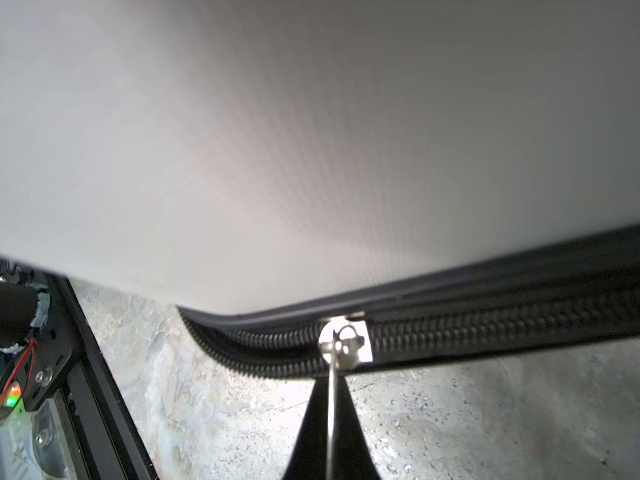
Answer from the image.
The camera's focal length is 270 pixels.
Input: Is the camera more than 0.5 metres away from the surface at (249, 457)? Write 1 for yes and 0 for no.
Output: 0
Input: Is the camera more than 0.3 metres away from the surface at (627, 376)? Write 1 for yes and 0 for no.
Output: 0
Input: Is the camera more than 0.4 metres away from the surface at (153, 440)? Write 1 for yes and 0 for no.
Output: 0
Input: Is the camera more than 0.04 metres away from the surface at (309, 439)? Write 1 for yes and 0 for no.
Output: 1
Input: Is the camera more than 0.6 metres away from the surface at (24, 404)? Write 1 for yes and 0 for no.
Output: 0
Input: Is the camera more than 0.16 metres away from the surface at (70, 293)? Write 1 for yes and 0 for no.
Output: 1
